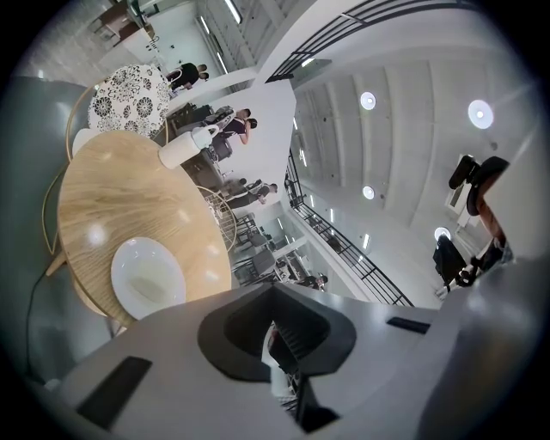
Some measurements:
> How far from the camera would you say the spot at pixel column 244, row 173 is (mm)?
approximately 3629mm
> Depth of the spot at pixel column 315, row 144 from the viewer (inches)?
approximately 222.1in
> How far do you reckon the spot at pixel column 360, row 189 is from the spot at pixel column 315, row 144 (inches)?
approximately 117.6in
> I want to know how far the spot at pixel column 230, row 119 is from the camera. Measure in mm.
approximately 1511mm
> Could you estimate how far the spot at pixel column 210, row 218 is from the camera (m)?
approximately 0.546m
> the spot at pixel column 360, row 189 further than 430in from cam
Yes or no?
no
